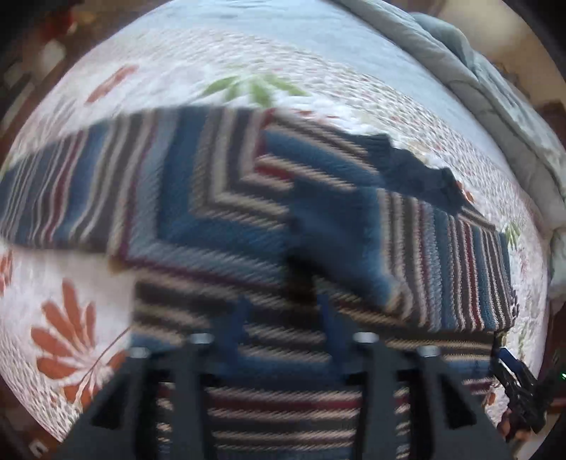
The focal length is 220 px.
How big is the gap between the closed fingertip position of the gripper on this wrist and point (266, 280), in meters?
0.05

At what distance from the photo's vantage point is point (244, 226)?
0.606 feet

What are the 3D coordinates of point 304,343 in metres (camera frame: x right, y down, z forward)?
(0.019, 0.090, 0.173)

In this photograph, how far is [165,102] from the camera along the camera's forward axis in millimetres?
214

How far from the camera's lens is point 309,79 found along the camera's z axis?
0.945 feet

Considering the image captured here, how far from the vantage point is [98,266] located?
153mm

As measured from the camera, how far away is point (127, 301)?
0.504 ft

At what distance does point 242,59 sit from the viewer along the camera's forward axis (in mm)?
272

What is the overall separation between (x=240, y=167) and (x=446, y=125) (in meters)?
0.49

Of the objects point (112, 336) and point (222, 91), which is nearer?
point (112, 336)

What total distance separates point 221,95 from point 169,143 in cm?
10.7

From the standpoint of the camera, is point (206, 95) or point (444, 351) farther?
point (206, 95)

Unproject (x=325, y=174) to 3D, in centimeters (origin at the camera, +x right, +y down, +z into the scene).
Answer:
(4.5, -6.9, 21.9)

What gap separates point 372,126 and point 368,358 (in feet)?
1.06

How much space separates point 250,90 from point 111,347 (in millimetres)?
349

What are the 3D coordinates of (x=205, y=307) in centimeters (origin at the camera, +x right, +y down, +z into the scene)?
(-6.3, 5.5, 16.4)

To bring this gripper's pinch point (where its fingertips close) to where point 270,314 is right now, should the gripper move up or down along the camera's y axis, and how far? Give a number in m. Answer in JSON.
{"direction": "down", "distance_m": 0.027}

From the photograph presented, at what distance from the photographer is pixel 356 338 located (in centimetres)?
7.6

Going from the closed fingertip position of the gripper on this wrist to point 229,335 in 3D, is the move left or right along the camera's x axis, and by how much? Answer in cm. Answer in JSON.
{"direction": "left", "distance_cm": 2.1}

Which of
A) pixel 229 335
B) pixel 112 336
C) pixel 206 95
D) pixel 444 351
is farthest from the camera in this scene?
pixel 206 95

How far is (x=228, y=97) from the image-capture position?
0.23m

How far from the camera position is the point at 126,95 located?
20.6cm

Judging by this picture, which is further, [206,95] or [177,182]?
[206,95]

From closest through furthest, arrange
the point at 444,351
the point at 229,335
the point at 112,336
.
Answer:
the point at 229,335 < the point at 112,336 < the point at 444,351

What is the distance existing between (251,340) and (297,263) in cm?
7.8

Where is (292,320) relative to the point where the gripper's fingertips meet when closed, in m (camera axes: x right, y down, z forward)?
(0.008, 0.034, 0.045)

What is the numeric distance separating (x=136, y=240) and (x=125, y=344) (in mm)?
98
